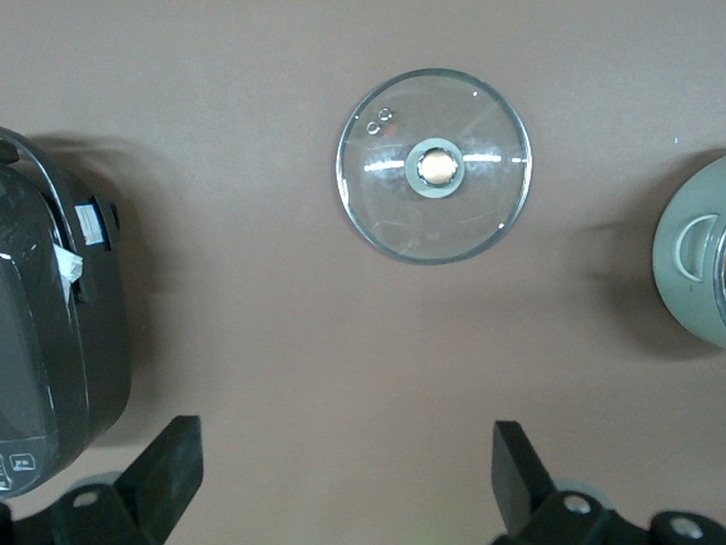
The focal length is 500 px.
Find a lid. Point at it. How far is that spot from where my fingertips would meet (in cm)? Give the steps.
Where the fingertips would meet: pixel (348, 447), depth ≈ 16.4 cm
Lid: pixel (477, 211), depth ≈ 62.9 cm
Forward = object depth - fingertip depth = 62.9 - 16.4 = 46.5 cm
Right of the fingertips ≈ 13.6 cm
Down from the fingertips ≈ -12.5 cm
Distance = √(forward² + right² + down²) = √(46.5² + 13.6² + (-12.5)²) = 50.0 cm
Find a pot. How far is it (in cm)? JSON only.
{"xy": [687, 262], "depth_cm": 54.0}
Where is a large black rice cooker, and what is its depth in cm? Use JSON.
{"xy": [32, 318], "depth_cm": 45.7}
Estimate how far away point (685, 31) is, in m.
0.595
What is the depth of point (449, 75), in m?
0.602
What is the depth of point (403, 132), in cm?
61.3
